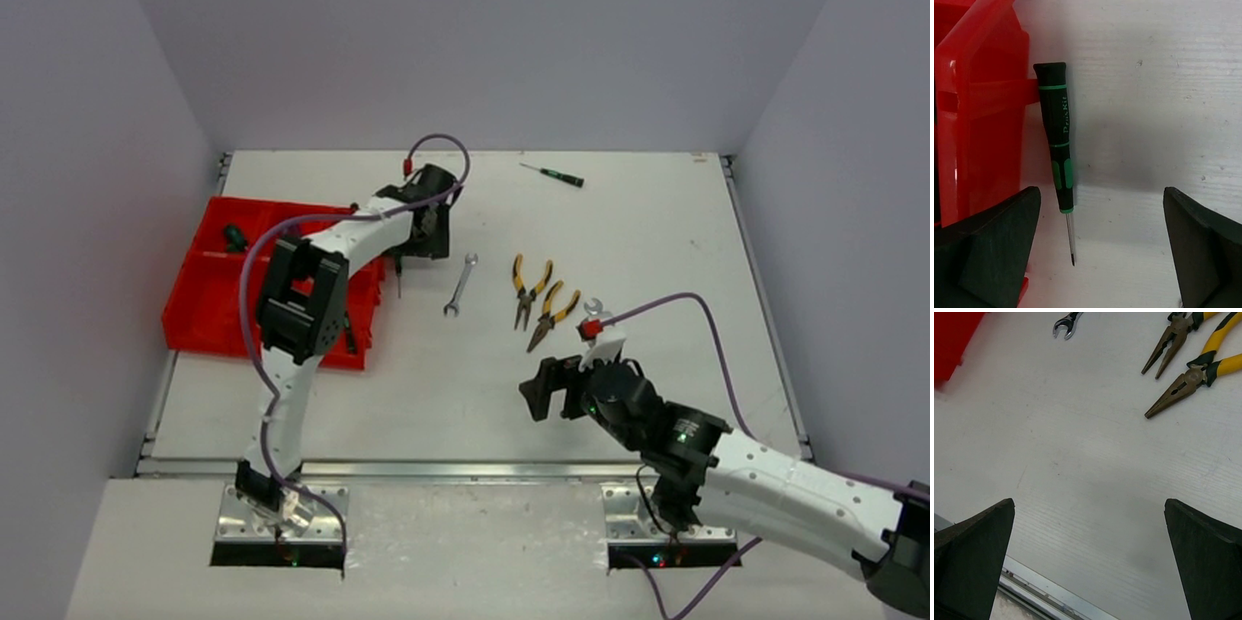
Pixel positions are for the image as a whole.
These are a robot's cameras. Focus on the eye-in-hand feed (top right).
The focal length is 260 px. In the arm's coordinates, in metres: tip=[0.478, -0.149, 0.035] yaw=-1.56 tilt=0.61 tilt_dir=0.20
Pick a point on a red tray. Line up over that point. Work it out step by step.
Red tray: at (976, 120)
Where the gripper would land: (1106, 179)
Error right in the picture ≈ -0.048 m
Error up in the picture ≈ 0.046 m
Picture right, in the arm's axes = (cos(yaw), sin(yaw)) = (cos(-1.56), sin(-1.56)) = (0.011, -1.000)
Picture up, in the arm's axes = (-sin(yaw), cos(yaw)) = (1.000, 0.011)
Move = error right × picture right + error up × picture up = -0.048 × (0.011, -1.000) + 0.046 × (1.000, 0.011) = (0.045, 0.049) m
New position = tip + move = (0.478, -0.149) + (0.045, 0.049) = (0.523, -0.100) m
Distance to move = √(0.045² + 0.049²) = 0.067 m
Already lined up (within 0.02 m)? 0.067 ≥ 0.02, so no
